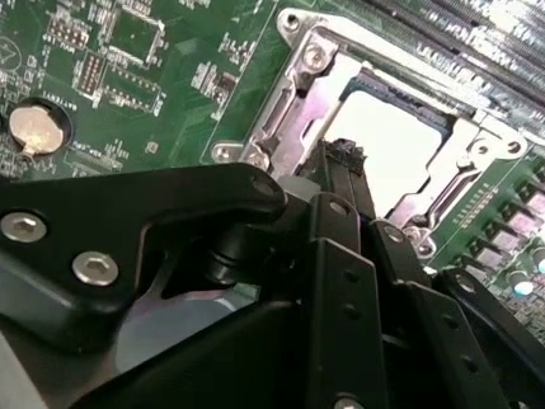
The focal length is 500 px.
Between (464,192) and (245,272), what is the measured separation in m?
0.11

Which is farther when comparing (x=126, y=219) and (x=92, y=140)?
(x=92, y=140)

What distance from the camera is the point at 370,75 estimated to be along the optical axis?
17.1 cm

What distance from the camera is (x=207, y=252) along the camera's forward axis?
0.359 feet

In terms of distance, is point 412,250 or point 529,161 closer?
point 412,250

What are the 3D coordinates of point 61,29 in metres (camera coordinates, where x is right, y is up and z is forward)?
(-0.072, 0.060, 0.175)

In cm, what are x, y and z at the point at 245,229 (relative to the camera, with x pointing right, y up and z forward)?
(-0.6, -0.5, 10.7)

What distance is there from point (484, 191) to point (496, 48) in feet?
0.19

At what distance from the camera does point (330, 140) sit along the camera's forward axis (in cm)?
18.0

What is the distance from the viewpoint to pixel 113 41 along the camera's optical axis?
6.92 inches

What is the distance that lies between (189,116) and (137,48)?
2.9 cm

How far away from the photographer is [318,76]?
0.560ft

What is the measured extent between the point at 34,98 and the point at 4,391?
5.65 inches

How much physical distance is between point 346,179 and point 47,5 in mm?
117

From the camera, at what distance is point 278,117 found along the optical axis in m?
0.18

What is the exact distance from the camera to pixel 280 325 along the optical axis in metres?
0.08

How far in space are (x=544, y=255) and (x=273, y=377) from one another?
0.17 m

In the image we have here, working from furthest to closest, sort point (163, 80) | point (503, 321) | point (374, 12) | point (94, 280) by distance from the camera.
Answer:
1. point (163, 80)
2. point (374, 12)
3. point (503, 321)
4. point (94, 280)

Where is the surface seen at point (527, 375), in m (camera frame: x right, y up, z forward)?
(0.050, -0.034, 0.097)

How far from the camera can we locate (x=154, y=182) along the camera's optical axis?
0.321 ft

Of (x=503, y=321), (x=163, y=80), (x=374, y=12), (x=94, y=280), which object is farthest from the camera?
(x=163, y=80)

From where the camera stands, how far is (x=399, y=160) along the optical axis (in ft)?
0.60
